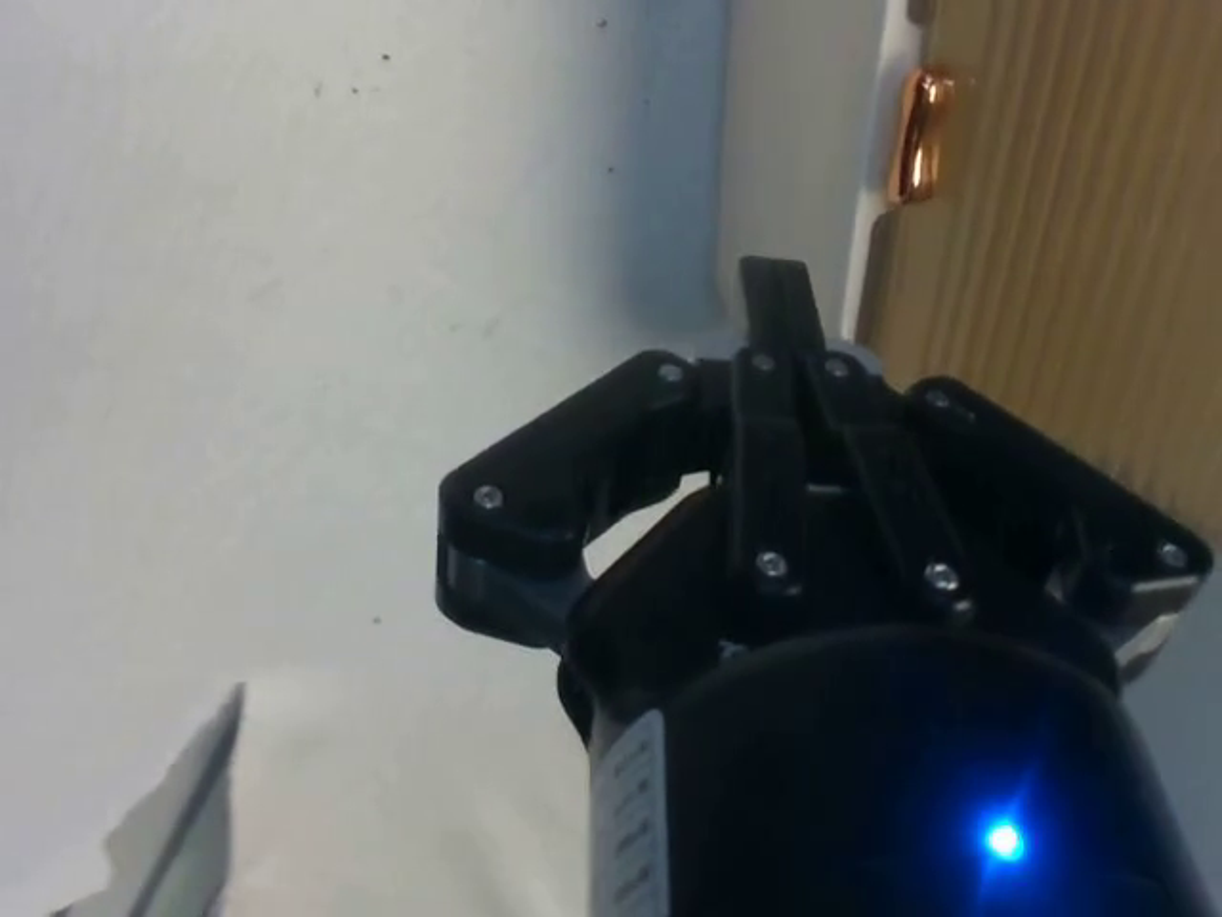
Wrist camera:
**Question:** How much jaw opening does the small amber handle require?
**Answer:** Approximately 0.6 in.

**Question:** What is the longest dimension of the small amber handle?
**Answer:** I'd say 1.7 in.

